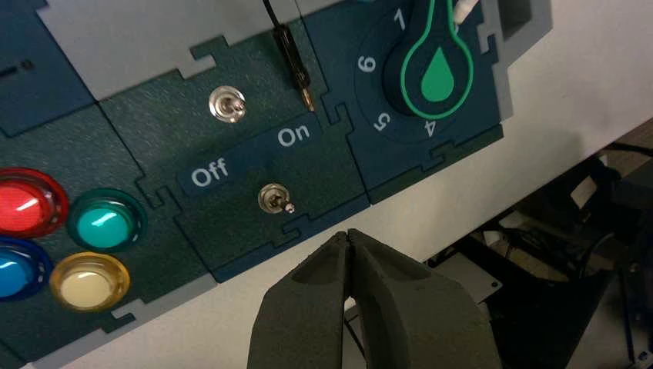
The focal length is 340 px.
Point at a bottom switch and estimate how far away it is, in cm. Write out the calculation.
Pixel: (272, 200)
Edges: (258, 198), (289, 198)
Size in pixels = 289 - 258 = 31 px
Actual size: about 1.6 cm
Depth = focal length * actual size / size in pixels = 340 * 1.6 / 31 = 17.5 cm
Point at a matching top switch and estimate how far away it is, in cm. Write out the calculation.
Pixel: (226, 105)
Edges: (227, 85), (227, 122)
Size in pixels = 122 - 85 = 37 px
Actual size: about 1.7 cm
Depth = focal length * actual size / size in pixels = 340 * 1.7 / 37 = 15.6 cm
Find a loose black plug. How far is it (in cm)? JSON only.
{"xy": [296, 68], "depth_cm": 14.9}
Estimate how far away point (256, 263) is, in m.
0.191
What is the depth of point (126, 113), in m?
0.149
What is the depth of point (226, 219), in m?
0.178
